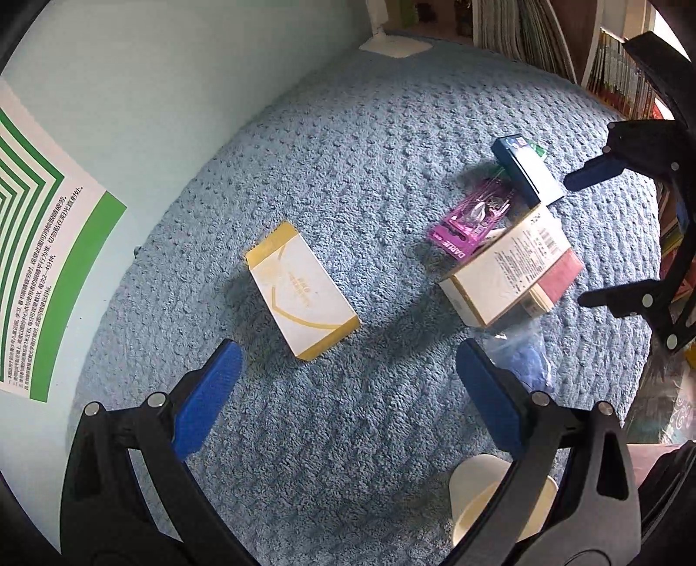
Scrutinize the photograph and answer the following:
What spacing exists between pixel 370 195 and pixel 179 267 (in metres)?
0.272

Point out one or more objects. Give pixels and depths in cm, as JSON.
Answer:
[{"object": "yellow-and-white carton", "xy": [302, 289], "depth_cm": 22.5}]

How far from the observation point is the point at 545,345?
190mm

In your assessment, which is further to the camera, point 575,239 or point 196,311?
point 196,311

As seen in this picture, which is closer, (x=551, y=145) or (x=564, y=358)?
(x=564, y=358)

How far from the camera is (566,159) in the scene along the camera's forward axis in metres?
0.251

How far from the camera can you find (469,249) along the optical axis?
0.747 ft

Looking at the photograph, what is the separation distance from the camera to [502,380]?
0.077 meters

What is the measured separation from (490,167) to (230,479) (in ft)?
1.496

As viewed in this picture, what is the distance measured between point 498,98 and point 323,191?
12.85 inches

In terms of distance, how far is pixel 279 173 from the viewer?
0.337 m

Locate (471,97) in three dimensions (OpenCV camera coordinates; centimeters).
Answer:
(19.3, -27.5, 32.6)

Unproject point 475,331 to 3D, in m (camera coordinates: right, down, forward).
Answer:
(0.109, 0.052, 0.212)

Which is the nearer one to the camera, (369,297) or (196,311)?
(369,297)

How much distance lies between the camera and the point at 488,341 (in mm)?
203

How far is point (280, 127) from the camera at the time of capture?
38.2 cm

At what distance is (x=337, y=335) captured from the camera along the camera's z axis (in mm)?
217

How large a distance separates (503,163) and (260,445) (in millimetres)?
384
